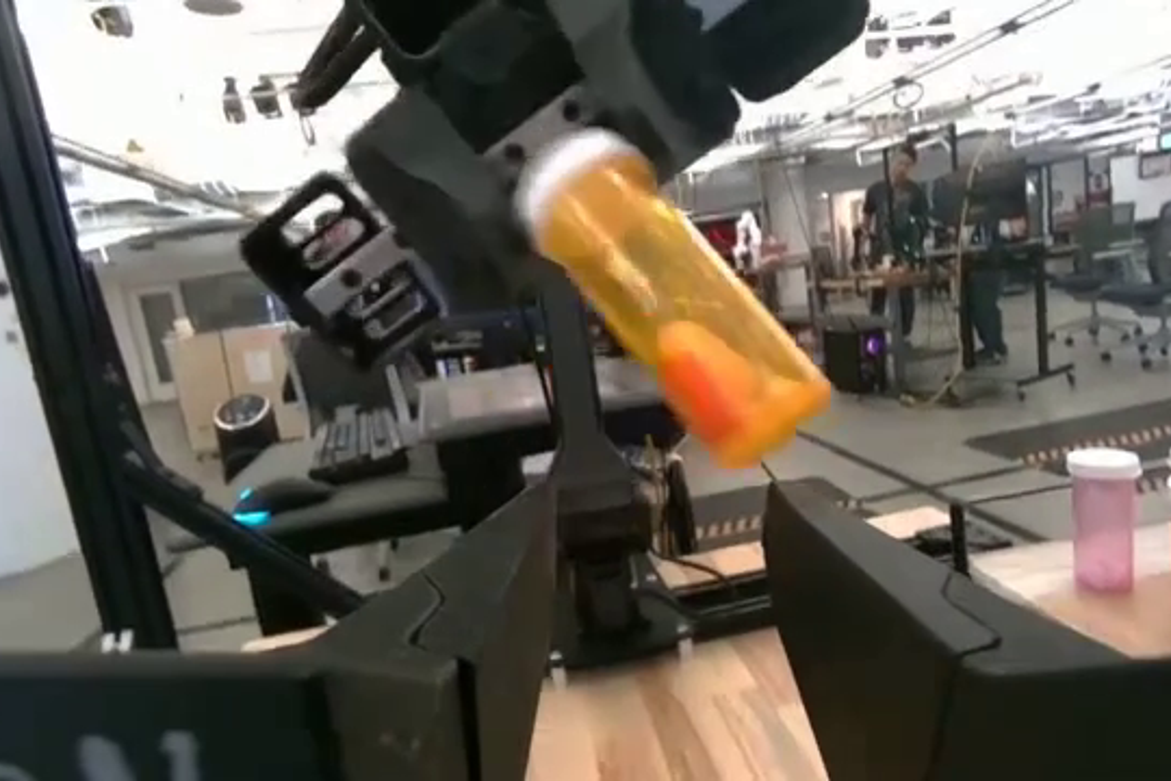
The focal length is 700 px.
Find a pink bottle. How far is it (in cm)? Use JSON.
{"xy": [1104, 469], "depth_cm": 30.9}
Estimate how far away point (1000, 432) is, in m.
3.862
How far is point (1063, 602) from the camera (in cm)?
31.0
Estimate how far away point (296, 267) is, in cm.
20.7
